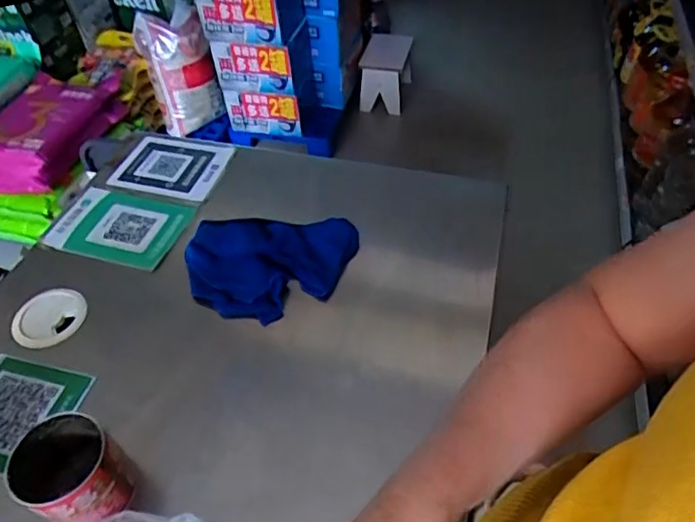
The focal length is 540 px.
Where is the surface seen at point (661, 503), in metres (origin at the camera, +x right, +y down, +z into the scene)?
(0.092, 0.071, 0.158)

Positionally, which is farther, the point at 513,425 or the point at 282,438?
the point at 282,438

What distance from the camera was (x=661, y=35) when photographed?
192.3 centimetres

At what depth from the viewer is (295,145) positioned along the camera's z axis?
85.36 inches

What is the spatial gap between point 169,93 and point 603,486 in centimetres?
214.6

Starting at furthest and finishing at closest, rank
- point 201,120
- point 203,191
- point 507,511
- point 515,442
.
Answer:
point 201,120
point 203,191
point 507,511
point 515,442

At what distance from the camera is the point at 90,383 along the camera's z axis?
0.48m

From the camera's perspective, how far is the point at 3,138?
153.1cm

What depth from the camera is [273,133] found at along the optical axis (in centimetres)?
226.4

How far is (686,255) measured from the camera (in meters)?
0.30

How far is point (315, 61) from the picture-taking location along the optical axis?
98.43 inches

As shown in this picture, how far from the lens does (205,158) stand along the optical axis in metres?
0.70

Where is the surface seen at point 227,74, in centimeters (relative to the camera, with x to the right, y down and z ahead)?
(-46.4, -71.9, 207.5)

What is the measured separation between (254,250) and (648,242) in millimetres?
355

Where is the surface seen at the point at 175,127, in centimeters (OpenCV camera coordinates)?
(-69.6, -54.1, 218.4)

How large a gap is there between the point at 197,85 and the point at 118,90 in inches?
11.31

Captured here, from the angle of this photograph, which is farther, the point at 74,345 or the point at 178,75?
the point at 178,75

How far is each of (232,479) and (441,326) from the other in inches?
64.37

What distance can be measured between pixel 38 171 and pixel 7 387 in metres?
1.26

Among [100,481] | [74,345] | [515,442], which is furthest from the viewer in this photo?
[74,345]

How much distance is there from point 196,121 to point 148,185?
164.7 centimetres

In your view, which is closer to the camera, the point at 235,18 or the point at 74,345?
the point at 74,345

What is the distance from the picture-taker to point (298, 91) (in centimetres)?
222.8
